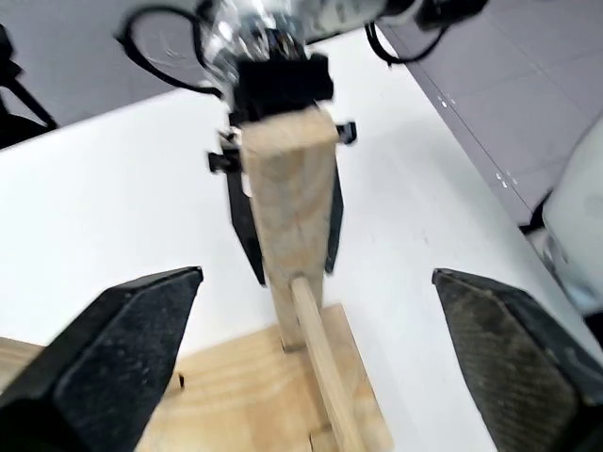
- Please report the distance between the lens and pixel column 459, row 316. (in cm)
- 8.2 centimeters
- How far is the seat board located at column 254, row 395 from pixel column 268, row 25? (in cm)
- 29.8 centimeters
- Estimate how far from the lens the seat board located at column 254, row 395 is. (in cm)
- 27.2 centimeters
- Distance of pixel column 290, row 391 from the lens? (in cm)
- 27.1 centimeters
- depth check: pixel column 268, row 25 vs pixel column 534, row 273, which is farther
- Pixel column 534, row 273
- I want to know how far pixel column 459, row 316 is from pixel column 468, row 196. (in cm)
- 32.4 centimeters
